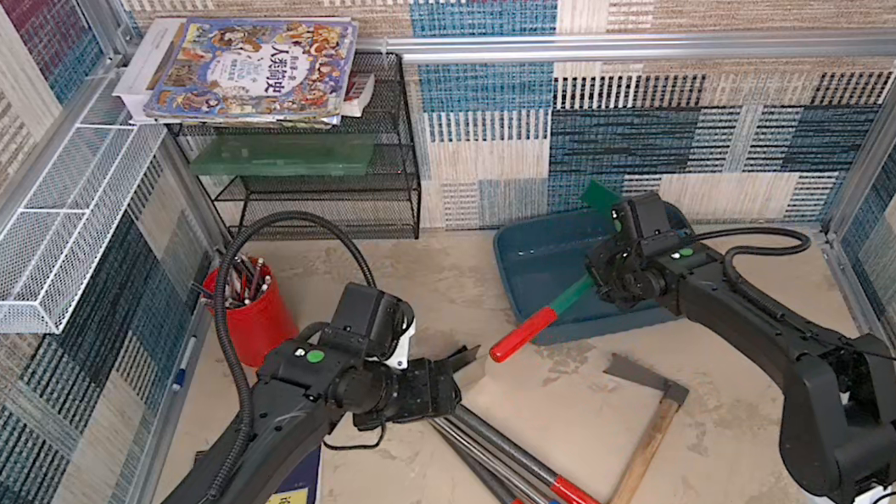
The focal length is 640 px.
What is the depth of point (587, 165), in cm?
116.8
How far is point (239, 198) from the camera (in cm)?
118.9
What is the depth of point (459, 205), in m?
1.228
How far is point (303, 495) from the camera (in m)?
0.894
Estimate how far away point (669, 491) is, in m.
0.919
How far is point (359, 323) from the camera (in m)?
0.629
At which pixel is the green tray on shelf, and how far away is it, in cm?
(223, 154), 101.0 cm
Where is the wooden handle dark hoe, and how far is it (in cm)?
(674, 394), 98.2 cm
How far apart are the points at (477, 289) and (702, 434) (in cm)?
44.7
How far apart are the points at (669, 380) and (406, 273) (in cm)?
50.2
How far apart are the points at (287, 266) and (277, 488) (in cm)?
73.4
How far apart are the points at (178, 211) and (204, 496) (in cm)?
83.5
